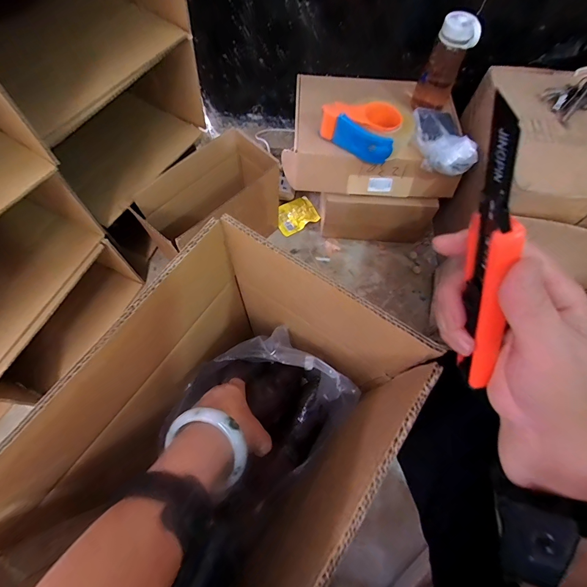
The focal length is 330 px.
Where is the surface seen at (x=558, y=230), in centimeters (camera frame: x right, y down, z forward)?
(49.3, -11.7, 60.6)

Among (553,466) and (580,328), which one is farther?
(553,466)

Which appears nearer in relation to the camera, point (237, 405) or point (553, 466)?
point (553, 466)

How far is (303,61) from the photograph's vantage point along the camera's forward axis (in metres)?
0.757

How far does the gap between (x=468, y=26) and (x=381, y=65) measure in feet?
0.723

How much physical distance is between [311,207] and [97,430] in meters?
0.731

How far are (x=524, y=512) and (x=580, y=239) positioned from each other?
0.607 meters

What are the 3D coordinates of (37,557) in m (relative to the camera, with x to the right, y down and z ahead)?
(-0.219, 0.225, 0.278)

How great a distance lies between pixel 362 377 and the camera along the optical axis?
361 millimetres

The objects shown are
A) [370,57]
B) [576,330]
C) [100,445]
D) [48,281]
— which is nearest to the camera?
[576,330]

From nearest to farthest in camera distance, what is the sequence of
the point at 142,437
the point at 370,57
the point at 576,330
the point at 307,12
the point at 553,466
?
the point at 576,330 → the point at 553,466 → the point at 142,437 → the point at 307,12 → the point at 370,57

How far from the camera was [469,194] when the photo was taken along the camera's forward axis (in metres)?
0.724

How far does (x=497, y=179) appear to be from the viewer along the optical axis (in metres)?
0.661

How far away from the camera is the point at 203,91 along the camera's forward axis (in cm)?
83.2

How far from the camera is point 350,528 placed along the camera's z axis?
0.604 feet

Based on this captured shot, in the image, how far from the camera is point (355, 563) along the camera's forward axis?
601 millimetres

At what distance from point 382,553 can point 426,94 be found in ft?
3.088

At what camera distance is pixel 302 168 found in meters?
0.693

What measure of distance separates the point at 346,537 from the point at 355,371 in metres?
0.192

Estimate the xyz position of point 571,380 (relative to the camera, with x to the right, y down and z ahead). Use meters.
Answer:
(0.142, 0.045, 0.167)

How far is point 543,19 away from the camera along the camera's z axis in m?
0.676

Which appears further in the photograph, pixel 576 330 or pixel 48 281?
pixel 48 281

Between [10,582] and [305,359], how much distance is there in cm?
29.0
